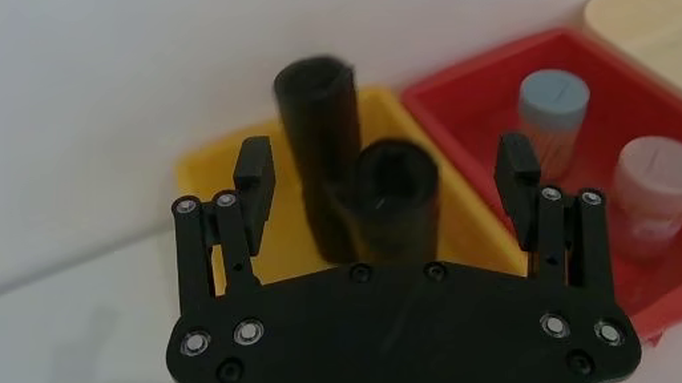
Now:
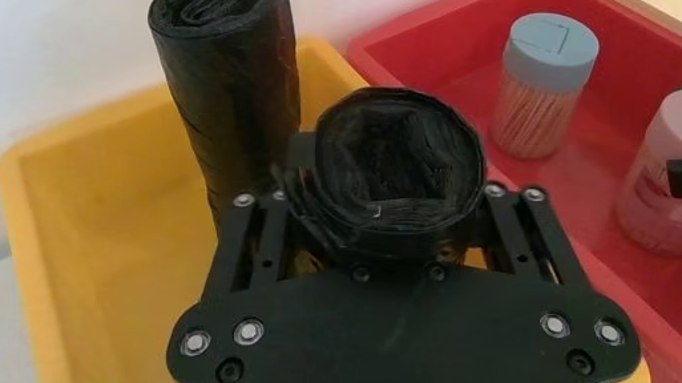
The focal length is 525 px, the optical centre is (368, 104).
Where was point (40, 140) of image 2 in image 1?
[196, 155]
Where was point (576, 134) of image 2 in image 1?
[583, 165]
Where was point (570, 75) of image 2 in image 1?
[564, 121]
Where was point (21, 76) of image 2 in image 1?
[190, 115]
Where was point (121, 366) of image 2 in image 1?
hidden
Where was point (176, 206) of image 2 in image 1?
[277, 204]
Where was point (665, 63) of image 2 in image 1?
[652, 111]
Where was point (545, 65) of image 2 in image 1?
[544, 113]
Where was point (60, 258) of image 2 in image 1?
hidden
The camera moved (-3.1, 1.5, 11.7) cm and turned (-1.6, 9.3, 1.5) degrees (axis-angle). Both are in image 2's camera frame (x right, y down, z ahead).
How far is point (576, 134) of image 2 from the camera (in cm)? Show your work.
In image 1: (583, 165)
Lens distortion: small
Corrected for the turn = (583, 165) rotated by (1.6, -9.3, -1.5) degrees = (490, 143)
Disparity in x = 490 - 576 = -86 px
Pixels from centre = 490 - 368 = 122 px
Depth = (focal length × move right - pixels from centre × move ahead) / disparity = (525 × (-3.1) - 122 × 11.7) / (-86) = (-1627.5 - 1427.4) / (-86) = -3054.9 / (-86) = 35.5 cm
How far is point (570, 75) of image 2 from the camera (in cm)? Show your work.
In image 1: (564, 121)
Lens distortion: small
Corrected for the turn = (564, 121) rotated by (1.6, -9.3, -1.5) degrees = (472, 102)
Disparity in x = 472 - 570 = -98 px
Pixels from centre = 472 - 368 = 104 px
Depth = (focal length × move right - pixels from centre × move ahead) / disparity = (525 × (-3.1) - 104 × 11.7) / (-98) = (-1627.5 - 1216.8) / (-98) = -2844.3 / (-98) = 29.0 cm
